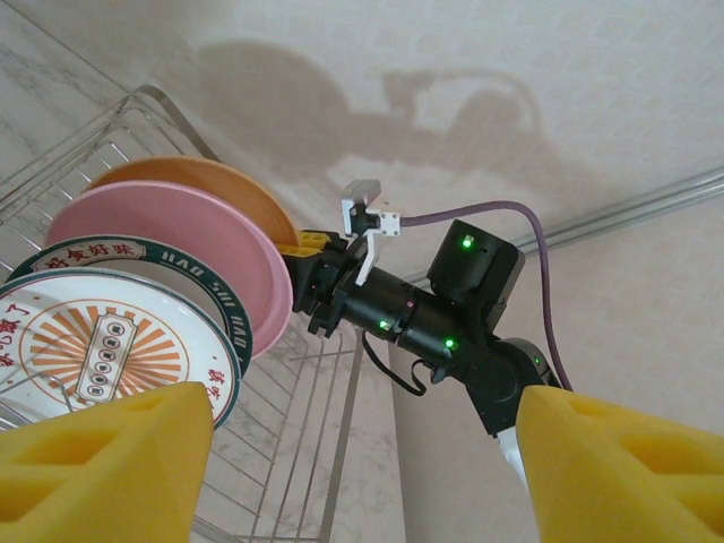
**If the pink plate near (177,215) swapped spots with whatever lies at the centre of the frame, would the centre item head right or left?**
Left.

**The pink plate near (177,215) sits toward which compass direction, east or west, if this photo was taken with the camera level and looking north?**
West.

